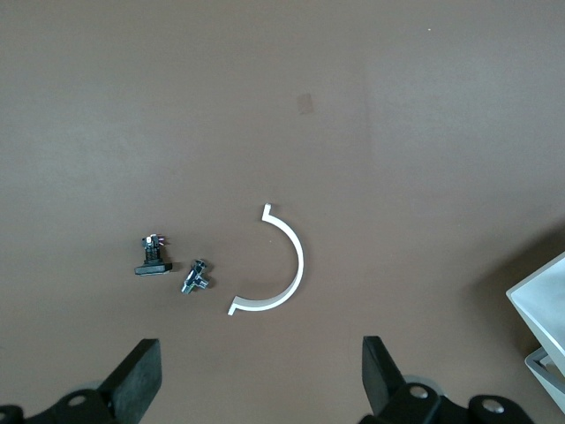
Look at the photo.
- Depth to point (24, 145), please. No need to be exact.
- approx. 22 inches
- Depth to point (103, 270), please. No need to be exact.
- approx. 23 inches
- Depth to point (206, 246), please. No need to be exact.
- approx. 23 inches
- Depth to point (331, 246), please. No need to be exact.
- approx. 22 inches
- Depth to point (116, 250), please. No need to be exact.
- approx. 23 inches
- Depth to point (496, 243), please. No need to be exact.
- approx. 22 inches
